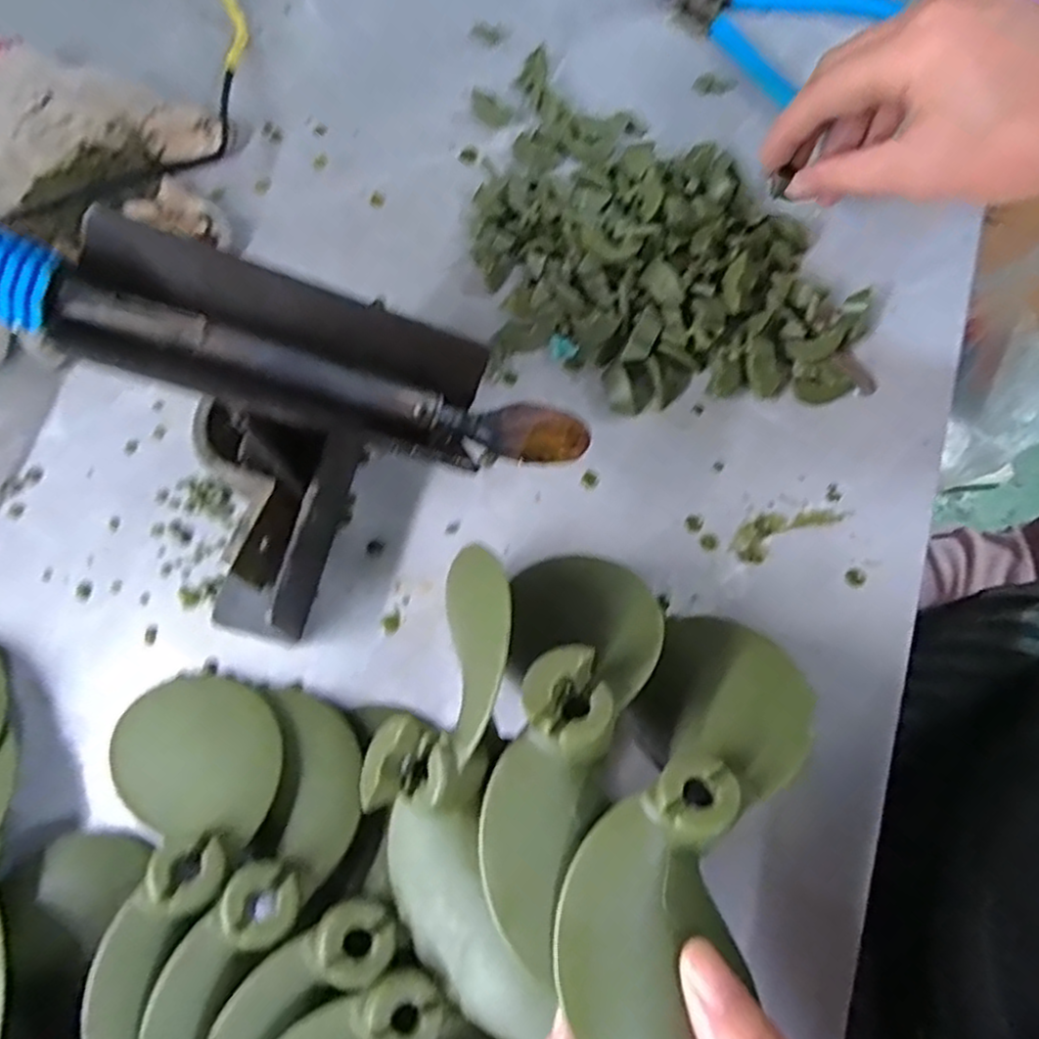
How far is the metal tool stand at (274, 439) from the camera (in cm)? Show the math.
Opposite edges: (50, 314), (473, 471)
Actual size: about 16.4 cm
Apparent size = sqrt((473 - 50)^2 + (471 - 314)^2) = 451 px
Focal length: about 720 px
Distance from the camera = focal length * actual size / apparent size = 720 * 16.4 / 451 = 26.2 cm
